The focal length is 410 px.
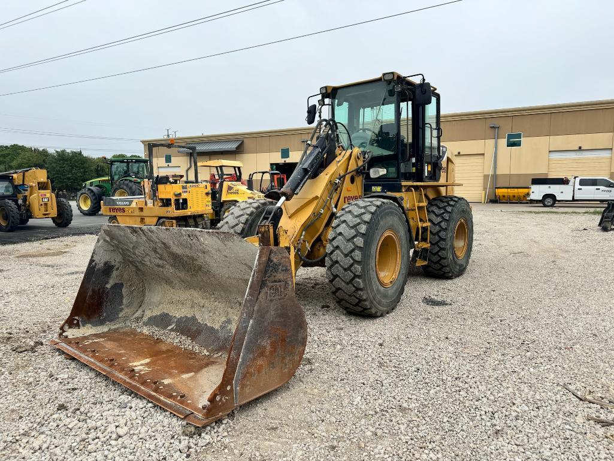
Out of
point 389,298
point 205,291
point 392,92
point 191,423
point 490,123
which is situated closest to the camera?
point 191,423

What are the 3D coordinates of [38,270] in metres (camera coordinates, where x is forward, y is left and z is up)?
(7.37, 4.78, -0.70)

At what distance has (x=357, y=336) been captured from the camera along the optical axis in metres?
3.90

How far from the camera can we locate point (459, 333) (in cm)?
402

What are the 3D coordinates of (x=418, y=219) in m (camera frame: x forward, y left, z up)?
(5.51, -1.48, 0.15)

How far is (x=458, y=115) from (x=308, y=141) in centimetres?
2698

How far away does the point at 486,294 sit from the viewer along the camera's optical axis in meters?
5.41

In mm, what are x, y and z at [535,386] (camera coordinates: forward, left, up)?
(2943, -1621, -1106)

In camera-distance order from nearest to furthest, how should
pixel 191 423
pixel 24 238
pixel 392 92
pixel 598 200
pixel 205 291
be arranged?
pixel 191 423 < pixel 205 291 < pixel 392 92 < pixel 24 238 < pixel 598 200

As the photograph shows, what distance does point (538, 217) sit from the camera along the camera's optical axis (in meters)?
16.9

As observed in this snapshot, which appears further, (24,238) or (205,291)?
(24,238)

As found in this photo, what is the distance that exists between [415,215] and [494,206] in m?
22.2

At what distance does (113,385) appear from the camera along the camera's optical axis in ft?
9.77

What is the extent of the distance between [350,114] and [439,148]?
1.75 metres

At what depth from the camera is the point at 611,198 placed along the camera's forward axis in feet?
73.9

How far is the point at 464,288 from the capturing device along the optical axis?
5.76 meters

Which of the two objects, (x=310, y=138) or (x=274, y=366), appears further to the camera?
(x=310, y=138)

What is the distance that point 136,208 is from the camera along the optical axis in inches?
428

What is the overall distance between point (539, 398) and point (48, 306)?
522 centimetres

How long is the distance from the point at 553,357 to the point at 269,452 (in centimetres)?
252

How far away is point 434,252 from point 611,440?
3.71 m

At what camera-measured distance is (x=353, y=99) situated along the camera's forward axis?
5.56 m
